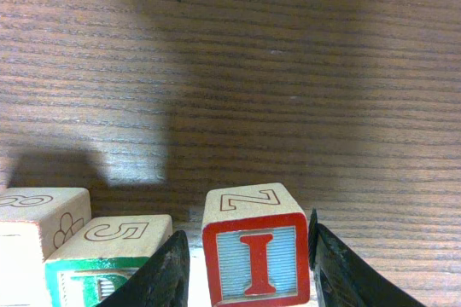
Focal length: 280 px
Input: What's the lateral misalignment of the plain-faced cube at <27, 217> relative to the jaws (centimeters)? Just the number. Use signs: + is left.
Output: +5.9
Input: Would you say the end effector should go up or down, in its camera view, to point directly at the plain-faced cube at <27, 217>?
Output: up
